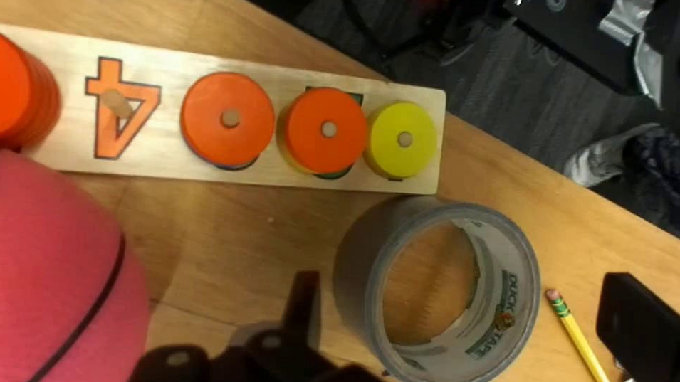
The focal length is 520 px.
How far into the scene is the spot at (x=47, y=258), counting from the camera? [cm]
14.6 centimeters
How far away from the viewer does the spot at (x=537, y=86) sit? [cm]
134.4 centimeters
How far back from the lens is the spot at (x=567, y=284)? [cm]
31.0 centimeters
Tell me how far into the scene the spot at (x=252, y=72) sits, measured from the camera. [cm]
23.6 centimeters
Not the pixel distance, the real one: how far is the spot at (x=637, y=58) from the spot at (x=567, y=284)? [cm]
28.2 centimeters
